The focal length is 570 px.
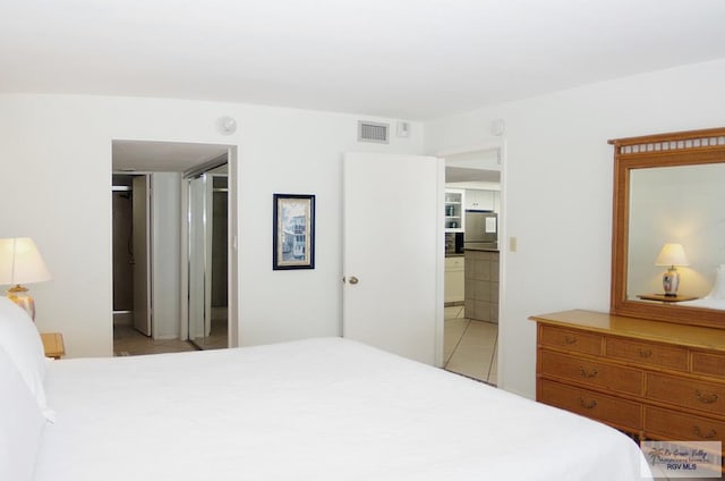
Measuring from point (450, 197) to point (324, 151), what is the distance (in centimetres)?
532

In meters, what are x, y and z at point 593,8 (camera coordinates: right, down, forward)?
(1.03, -1.04, 2.54)

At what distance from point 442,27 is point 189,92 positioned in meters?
2.17

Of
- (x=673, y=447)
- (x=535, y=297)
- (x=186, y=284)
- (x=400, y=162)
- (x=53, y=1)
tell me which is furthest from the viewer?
(x=186, y=284)

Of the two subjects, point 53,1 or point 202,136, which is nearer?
point 53,1

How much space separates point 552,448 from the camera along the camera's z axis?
1727 mm

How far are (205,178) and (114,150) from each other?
3.77 feet

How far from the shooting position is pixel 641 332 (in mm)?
3166

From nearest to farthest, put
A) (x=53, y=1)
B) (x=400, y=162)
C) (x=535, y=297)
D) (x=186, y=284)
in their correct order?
(x=53, y=1)
(x=535, y=297)
(x=400, y=162)
(x=186, y=284)

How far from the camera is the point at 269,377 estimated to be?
2506 mm

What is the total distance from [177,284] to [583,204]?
15.4 ft

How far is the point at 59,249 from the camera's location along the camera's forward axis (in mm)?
4215

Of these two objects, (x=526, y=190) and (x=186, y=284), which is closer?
(x=526, y=190)

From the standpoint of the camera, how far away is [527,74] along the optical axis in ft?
11.9

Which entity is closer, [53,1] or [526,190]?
[53,1]

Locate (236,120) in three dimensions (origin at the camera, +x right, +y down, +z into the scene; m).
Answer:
(-1.03, -0.97, 4.61)

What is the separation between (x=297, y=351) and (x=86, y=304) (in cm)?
217

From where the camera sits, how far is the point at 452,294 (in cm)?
919

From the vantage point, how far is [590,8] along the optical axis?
2537mm

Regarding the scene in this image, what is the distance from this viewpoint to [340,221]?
16.8 ft

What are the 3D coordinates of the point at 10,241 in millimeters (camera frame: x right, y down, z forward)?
(-2079, 3, 3352)

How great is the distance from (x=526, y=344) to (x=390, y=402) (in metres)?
2.49

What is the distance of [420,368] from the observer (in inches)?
104
